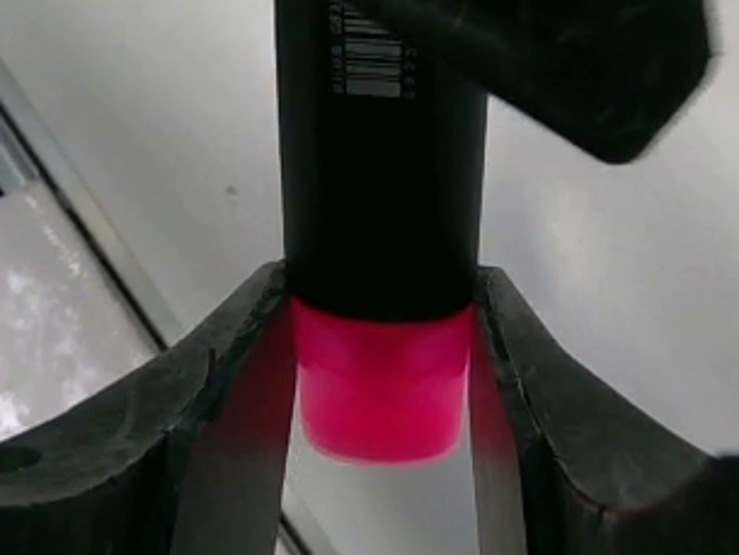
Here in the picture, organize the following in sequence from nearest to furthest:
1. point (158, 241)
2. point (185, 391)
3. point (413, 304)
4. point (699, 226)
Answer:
point (185, 391), point (413, 304), point (699, 226), point (158, 241)

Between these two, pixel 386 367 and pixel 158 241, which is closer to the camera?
pixel 386 367

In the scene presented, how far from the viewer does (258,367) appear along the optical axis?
0.10 metres

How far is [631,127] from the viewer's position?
7.6 cm

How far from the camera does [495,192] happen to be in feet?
1.16

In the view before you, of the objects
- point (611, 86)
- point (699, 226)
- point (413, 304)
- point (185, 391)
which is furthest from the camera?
point (699, 226)

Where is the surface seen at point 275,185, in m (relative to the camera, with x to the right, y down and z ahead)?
(-0.036, -0.036, 0.367)

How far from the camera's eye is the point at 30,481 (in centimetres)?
7.1

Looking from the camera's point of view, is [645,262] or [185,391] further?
[645,262]

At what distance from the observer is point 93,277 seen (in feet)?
1.21

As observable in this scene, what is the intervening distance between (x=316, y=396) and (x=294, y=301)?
1.4 centimetres

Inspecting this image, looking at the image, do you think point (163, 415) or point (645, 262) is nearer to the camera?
point (163, 415)

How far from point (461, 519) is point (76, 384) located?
0.491ft

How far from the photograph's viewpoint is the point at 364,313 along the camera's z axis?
0.430 feet

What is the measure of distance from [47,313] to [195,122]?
91 mm

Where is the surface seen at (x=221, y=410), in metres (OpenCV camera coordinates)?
(-0.014, 0.012, 0.093)

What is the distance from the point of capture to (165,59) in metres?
0.38

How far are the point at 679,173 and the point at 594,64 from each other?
0.29 m

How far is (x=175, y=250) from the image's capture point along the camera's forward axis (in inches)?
14.58

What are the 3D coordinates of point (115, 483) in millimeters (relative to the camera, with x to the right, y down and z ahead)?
(-18, 14, 70)

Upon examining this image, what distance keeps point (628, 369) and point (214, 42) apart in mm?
204

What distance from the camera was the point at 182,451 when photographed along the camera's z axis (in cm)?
8.1
